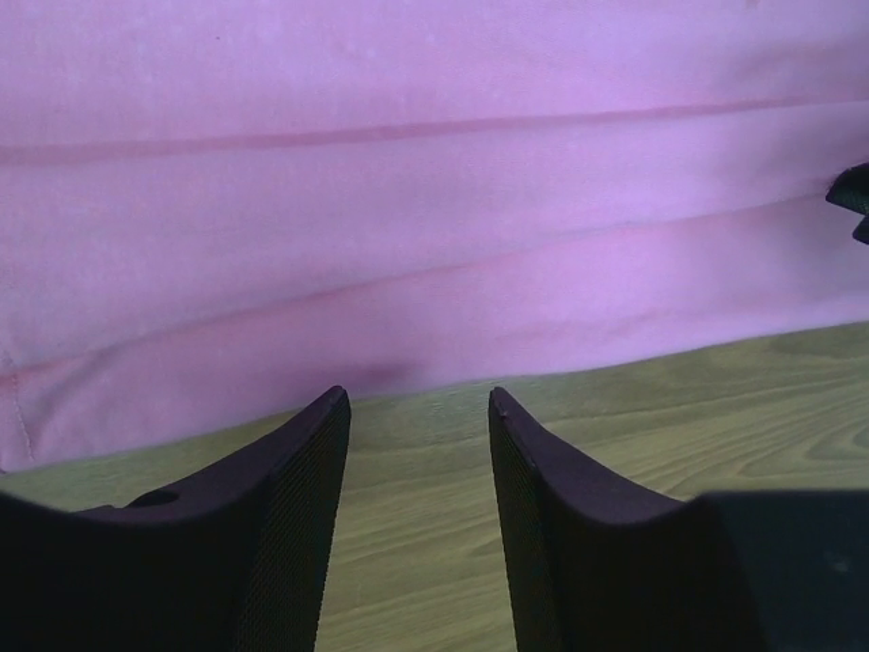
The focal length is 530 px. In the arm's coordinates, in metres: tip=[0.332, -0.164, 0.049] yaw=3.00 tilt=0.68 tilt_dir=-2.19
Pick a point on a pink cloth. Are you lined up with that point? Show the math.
Pink cloth: at (269, 200)
Where the gripper would land if lowered straight down: (386, 364)
Gap right in the picture ≈ -0.033 m
Gap up in the picture ≈ 0.054 m
Picture right, in the arm's axes = (cos(yaw), sin(yaw)) = (cos(3.00), sin(3.00)) = (-0.990, 0.141)
Picture up, in the arm's axes = (-sin(yaw), cos(yaw)) = (-0.141, -0.990)
Move = gap right × picture right + gap up × picture up = -0.033 × (-0.990, 0.141) + 0.054 × (-0.141, -0.990) = (0.025, -0.058) m
Goal = tip + move = (0.332, -0.164) + (0.025, -0.058) = (0.357, -0.222) m
Length of the move = √(0.025² + (-0.058)²) = 0.063 m
Lined up (within 0.02 m)? 0.063 ≥ 0.02, so no
